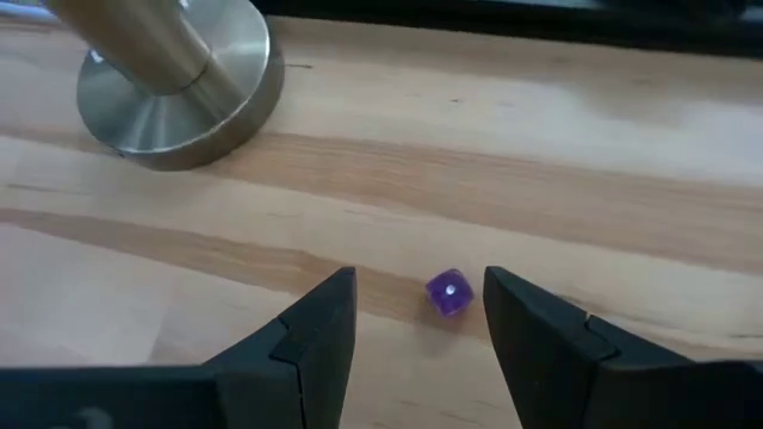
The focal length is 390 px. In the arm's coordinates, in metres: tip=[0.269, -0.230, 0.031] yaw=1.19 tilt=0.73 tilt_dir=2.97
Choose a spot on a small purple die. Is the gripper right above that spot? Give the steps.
Small purple die: pixel (448, 290)
Going straight down, the gripper lands at: (435, 298)
Offset right in the image ~ 0.005 m
Offset up in the image ~ 0.003 m
Image right, in the arm's axes = (cos(yaw), sin(yaw)) = (cos(1.19), sin(1.19)) = (0.372, 0.928)
Image up, in the arm's axes = (-sin(yaw), cos(yaw)) = (-0.928, 0.372)
Move = offset right * image right + offset up * image up = 0.005 * (0.372, 0.928) + 0.003 * (-0.928, 0.372) = (-0.001, 0.006) m
Goal = tip + move = (0.269, -0.230) + (-0.001, 0.006) = (0.268, -0.224) m
Length of the move = sqrt((-0.001)**2 + 0.006**2) = 0.006 m
Lined up (within 0.02 m)? 0.006 < 0.02, so yes
